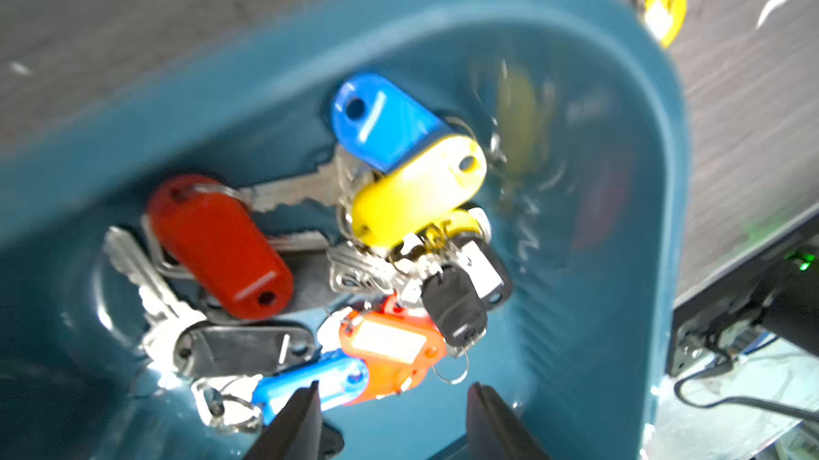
(1) How far across, left or right, is the blue tag seen at (336, 377) from the jaws? (Unit: meters)
Solution: 0.021 m left.
(2) How far across, left or right, is the orange-red tag seen at (392, 343) from the jaws? (Unit: meters)
Solution: 0.003 m right.
(3) Robot self-check: advance 0.07 m in gripper direction; still short of the blue tag seen at (336, 377)? Answer yes or no.
Solution: No.
